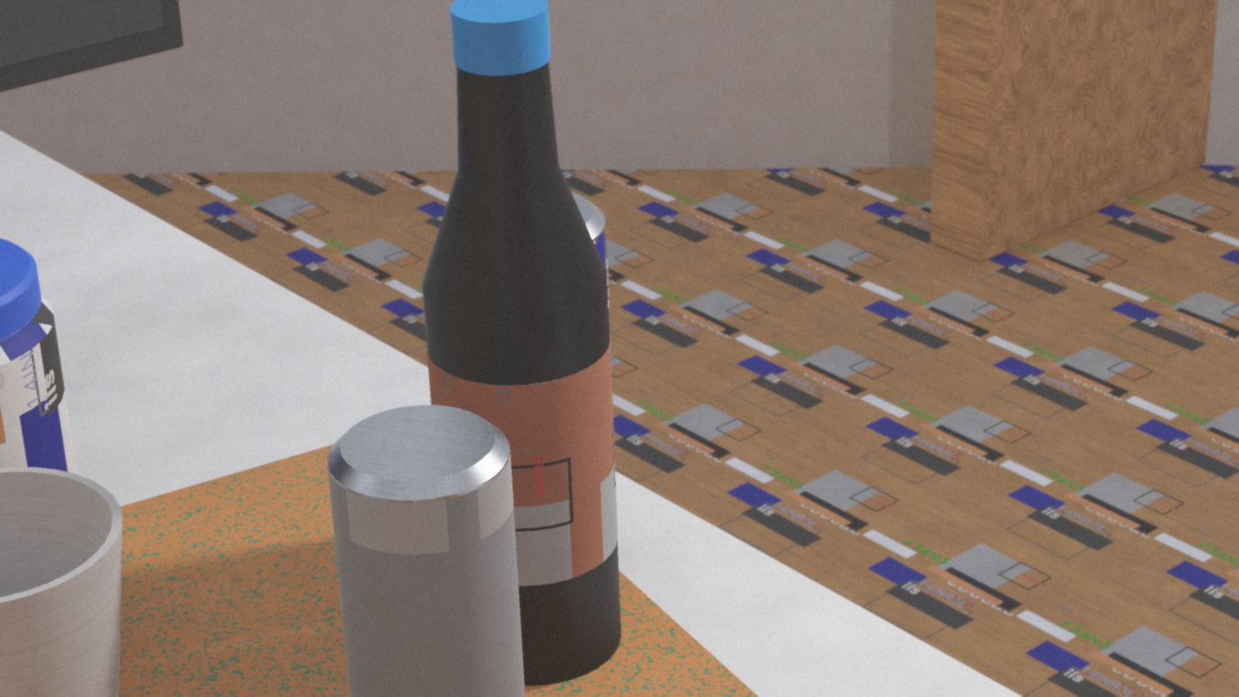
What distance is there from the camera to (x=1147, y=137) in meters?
3.462

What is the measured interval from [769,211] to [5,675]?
2759 mm

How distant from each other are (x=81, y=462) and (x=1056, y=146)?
8.102ft

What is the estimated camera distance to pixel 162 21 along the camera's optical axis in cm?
115.5

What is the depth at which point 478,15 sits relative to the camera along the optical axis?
0.778 metres

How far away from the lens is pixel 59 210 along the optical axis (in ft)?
4.052

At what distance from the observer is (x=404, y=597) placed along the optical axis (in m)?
0.735

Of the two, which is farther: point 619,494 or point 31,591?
point 619,494

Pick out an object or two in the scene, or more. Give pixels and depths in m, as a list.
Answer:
- bottle (529, 335): 0.804 m

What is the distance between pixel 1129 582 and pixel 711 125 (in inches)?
46.45

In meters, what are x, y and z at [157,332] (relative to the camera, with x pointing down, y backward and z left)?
(-0.007, -1.114, 0.201)

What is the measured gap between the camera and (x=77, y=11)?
1.129 metres

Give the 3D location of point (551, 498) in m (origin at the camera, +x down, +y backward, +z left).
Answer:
(0.049, -0.832, 0.022)

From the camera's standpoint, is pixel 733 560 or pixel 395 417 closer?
pixel 395 417

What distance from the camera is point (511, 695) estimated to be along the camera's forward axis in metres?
0.766

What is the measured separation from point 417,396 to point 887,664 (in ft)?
0.879

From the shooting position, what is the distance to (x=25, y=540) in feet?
2.717

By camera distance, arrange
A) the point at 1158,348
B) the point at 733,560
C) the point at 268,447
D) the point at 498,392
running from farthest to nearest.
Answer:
the point at 1158,348
the point at 268,447
the point at 733,560
the point at 498,392
